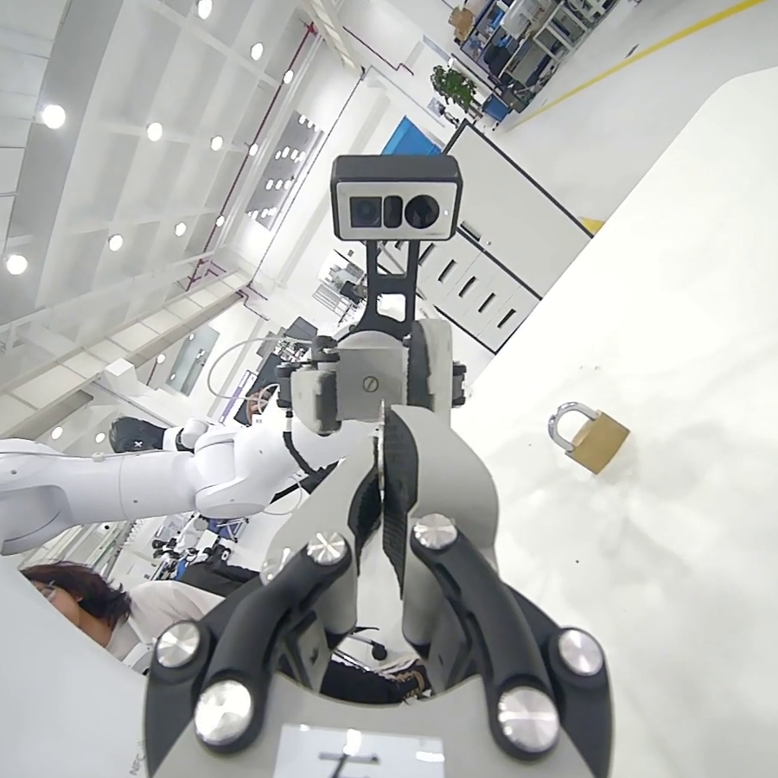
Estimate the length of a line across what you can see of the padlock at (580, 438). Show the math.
Actual size ≈ 4.1 cm
Edges: (569, 456), (598, 412)
Apparent size = √((598 − 569)² + (456 − 412)²) = 53 px
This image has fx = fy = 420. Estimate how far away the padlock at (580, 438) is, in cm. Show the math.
Distance from the camera = focal length × actual size / apparent size = 420 × 4.1 / 53 = 32.5 cm
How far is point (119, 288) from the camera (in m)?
5.075
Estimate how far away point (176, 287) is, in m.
6.036
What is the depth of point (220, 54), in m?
4.175
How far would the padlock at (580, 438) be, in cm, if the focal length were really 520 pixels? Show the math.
Distance from the camera = focal length × actual size / apparent size = 520 × 4.1 / 53 = 40.2 cm
